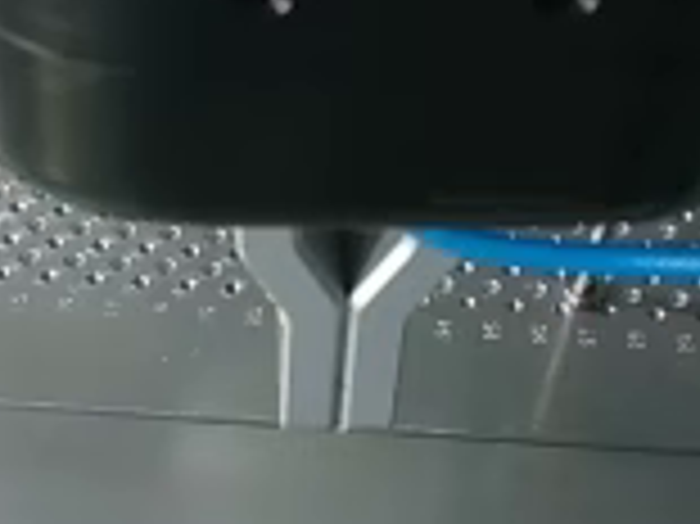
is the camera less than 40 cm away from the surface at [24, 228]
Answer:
no
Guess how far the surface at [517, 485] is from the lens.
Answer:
approximately 52.7 cm
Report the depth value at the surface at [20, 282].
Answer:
approximately 57.6 cm
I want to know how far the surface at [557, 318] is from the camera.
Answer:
approximately 58.8 cm
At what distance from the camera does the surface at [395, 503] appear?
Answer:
approximately 51.7 cm
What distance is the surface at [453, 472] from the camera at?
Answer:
approximately 52.9 cm
